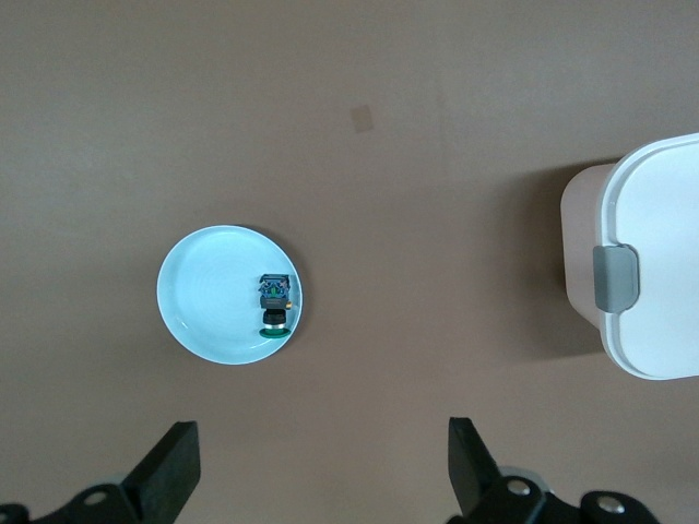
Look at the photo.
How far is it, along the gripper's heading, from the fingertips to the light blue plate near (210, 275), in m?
0.387 m.
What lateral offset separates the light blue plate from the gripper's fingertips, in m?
Left 0.176 m.
